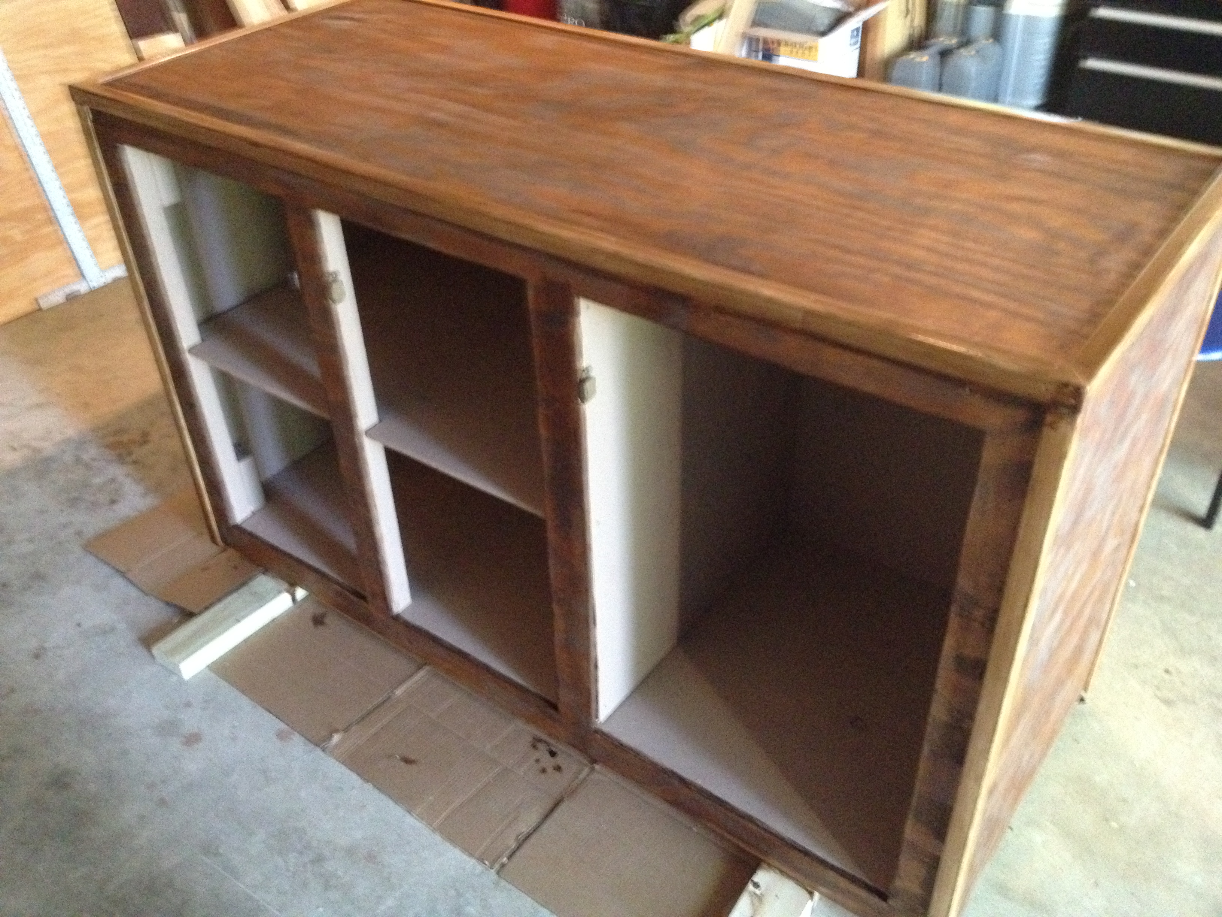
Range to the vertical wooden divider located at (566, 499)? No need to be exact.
Depth: 211cm.
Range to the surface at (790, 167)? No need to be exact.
Depth: 201cm.
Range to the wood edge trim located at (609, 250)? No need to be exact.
Depth: 186cm.
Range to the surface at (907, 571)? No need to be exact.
Depth: 261cm.
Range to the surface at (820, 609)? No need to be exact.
Depth: 253cm.
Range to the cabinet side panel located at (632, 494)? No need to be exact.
Depth: 217cm.
